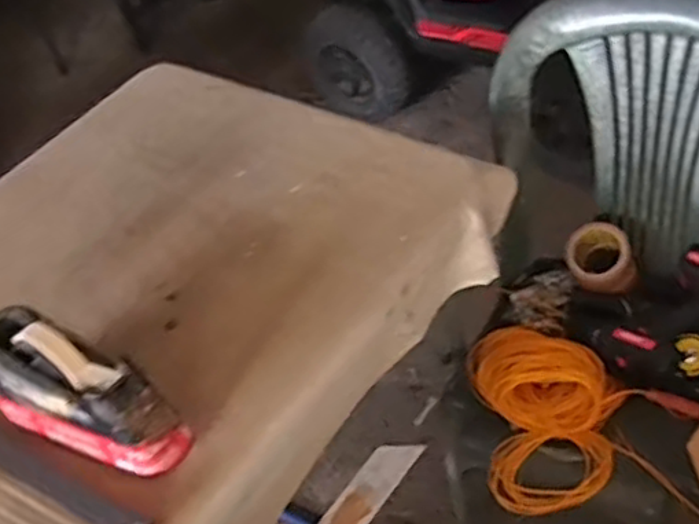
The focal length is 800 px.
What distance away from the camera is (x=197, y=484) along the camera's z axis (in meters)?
0.778

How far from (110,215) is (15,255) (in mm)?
121

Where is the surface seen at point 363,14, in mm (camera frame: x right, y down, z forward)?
(45, -650, 2156)

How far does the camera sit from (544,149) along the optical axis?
2074 millimetres

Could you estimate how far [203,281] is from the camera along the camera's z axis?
0.966 metres

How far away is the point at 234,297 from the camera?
0.940 meters

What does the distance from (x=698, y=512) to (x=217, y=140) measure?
83.0 centimetres

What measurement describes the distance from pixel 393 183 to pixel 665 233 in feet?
1.614

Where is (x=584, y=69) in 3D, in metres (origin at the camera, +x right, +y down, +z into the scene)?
(0.339, -0.277, 1.126)

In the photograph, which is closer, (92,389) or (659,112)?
(92,389)

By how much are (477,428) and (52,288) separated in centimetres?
60.2

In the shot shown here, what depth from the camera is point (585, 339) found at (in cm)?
118.5

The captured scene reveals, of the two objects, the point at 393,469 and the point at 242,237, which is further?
the point at 242,237

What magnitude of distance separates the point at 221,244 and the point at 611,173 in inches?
23.64

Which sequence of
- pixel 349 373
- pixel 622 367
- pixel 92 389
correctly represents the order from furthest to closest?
pixel 622 367 > pixel 349 373 > pixel 92 389

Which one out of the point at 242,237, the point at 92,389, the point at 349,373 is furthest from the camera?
the point at 242,237

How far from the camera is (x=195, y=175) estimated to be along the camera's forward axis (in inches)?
43.44

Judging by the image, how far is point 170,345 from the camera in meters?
0.895

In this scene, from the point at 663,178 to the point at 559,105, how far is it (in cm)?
83.2

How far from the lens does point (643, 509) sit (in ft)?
3.409

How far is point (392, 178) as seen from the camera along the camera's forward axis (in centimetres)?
100.3

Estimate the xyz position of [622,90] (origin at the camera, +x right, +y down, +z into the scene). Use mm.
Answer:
(394, -248, 1118)

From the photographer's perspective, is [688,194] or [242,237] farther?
[688,194]
